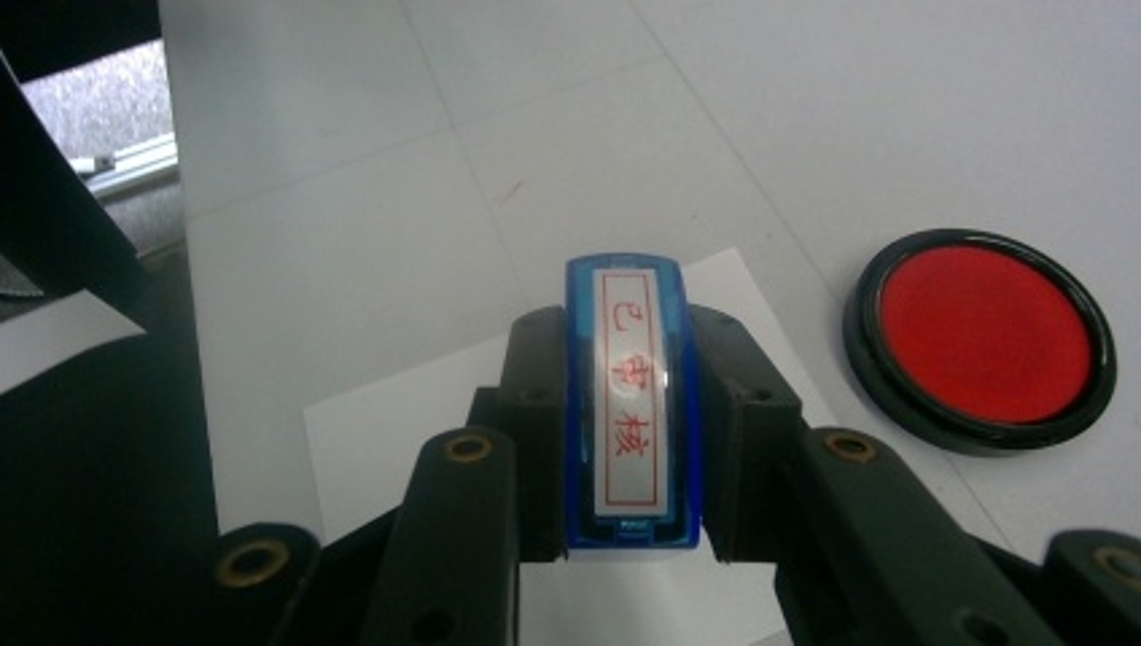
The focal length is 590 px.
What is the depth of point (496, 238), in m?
0.205
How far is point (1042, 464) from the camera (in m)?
0.160
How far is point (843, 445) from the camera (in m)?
0.072
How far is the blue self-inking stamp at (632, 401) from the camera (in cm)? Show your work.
Real span ≈ 4.8 cm
Endpoints: (632, 254), (632, 547)
Span in the image = 547 - 254 = 293 px
Depth = focal length · real span / span in the image = 590 · 4.8 / 293 = 9.7 cm
